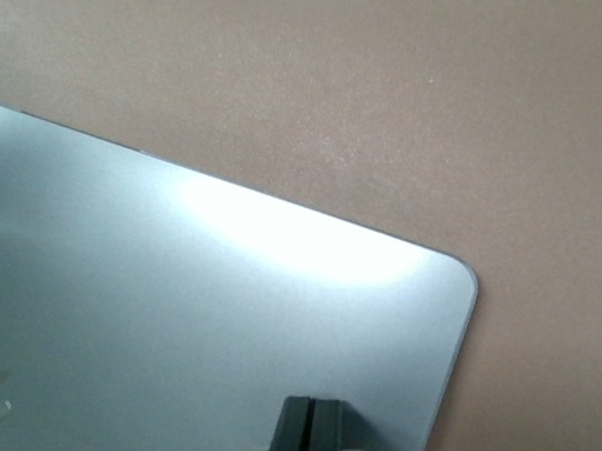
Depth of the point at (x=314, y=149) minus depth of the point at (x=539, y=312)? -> 2.8 cm.
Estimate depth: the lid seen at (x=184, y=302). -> 18.1 cm.
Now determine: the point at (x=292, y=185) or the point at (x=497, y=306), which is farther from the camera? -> The point at (x=292, y=185).
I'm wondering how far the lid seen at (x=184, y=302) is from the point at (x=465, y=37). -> 12.8 cm.
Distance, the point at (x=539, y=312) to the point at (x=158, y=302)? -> 12.3 cm.
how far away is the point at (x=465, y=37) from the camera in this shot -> 17.3 cm.
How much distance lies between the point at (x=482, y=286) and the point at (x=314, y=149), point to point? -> 7.2 cm.
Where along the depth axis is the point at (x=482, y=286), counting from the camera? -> 16.3 cm.
